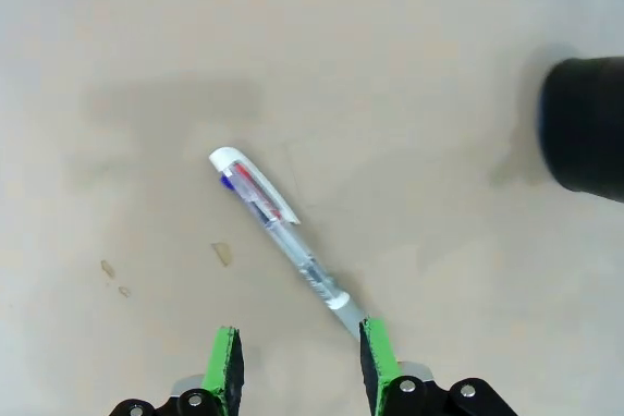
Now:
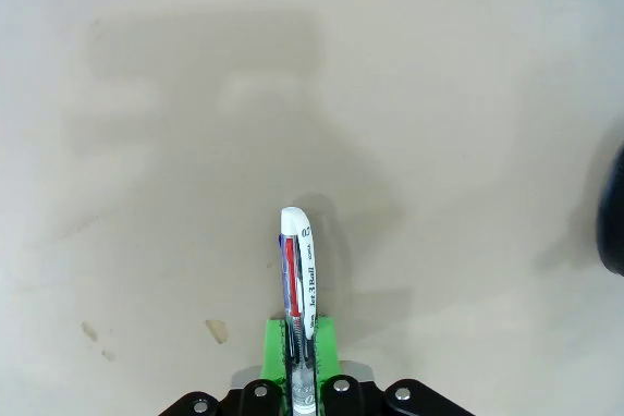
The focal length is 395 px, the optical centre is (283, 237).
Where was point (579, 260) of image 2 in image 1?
[529, 176]
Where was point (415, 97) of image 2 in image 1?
[362, 46]
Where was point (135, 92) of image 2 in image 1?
[150, 57]
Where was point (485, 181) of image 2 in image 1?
[428, 107]
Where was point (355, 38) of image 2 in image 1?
[312, 8]
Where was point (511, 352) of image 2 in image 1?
[484, 265]
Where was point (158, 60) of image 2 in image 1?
[167, 33]
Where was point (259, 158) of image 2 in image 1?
[248, 100]
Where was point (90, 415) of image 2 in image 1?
[105, 364]
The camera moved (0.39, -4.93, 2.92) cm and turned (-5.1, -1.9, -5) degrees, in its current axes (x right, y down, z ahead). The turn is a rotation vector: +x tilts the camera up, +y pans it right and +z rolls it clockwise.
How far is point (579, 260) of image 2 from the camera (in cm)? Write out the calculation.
Same point in image 1: (529, 176)
Lens distortion: too large to triangulate
Depth ~ 15.2 cm
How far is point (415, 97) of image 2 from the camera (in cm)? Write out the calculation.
Same point in image 1: (362, 46)
Lens distortion: too large to triangulate
Depth ~ 12.5 cm
